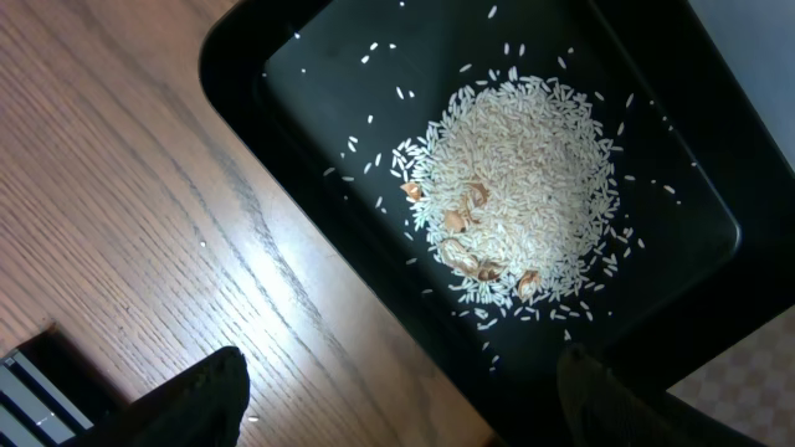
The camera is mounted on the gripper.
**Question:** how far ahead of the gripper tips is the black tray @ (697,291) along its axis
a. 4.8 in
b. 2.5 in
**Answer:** a.

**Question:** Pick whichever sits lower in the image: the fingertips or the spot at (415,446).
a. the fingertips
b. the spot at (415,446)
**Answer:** b.

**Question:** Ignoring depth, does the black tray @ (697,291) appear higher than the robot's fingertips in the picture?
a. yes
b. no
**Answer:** a.

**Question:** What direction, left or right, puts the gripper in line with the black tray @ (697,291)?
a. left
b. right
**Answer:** b.

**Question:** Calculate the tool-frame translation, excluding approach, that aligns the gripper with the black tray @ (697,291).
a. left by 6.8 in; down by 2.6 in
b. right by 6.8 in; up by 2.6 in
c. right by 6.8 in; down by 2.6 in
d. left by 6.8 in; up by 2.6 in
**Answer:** c.

